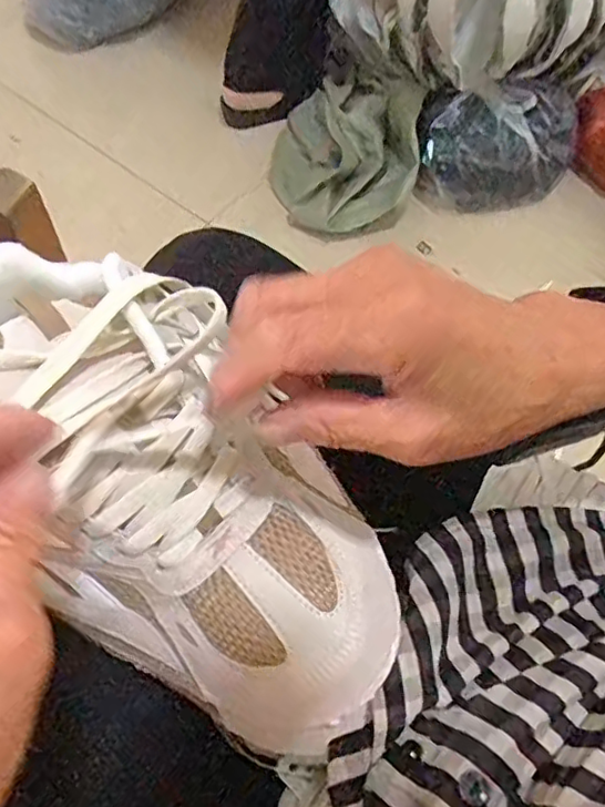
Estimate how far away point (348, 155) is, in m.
0.93
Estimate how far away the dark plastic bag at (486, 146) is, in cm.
96.4
